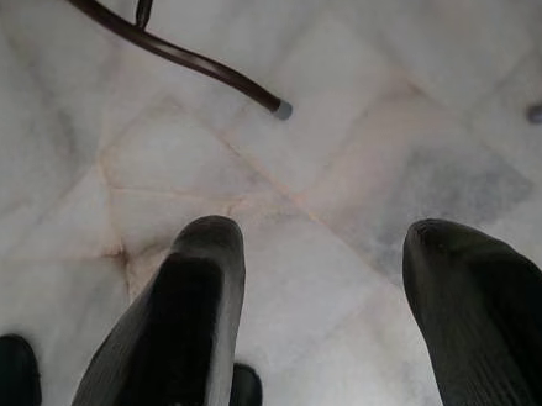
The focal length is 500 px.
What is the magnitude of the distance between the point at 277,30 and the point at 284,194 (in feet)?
0.827

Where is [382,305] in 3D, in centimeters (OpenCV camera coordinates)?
(15.6, 14.4, 70.7)

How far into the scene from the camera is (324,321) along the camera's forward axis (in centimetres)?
69.9

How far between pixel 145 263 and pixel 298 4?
45.5 centimetres

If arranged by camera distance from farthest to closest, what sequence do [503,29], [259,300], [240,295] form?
[503,29] → [259,300] → [240,295]

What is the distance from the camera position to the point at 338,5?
773 mm

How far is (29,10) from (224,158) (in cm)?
37.9

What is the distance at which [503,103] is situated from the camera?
2.534 ft

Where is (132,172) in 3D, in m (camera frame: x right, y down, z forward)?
(-0.201, -0.045, 0.711)

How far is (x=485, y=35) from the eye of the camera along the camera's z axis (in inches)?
31.94

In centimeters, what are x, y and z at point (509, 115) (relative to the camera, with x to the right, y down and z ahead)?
(36.3, -13.4, 76.9)

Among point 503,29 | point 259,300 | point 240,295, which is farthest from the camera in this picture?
point 503,29

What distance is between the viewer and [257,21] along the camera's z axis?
0.749 metres

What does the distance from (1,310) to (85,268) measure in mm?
128

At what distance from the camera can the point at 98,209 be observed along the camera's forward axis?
702mm

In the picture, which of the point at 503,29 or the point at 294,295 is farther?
the point at 503,29

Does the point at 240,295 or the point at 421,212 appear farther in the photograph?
the point at 421,212

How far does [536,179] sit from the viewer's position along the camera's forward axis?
75.1cm

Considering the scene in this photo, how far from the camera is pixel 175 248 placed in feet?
0.284

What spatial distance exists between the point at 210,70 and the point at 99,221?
26.5cm

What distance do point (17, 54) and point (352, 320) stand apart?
0.628 metres

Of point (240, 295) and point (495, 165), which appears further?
point (495, 165)

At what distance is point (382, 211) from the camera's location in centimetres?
72.5
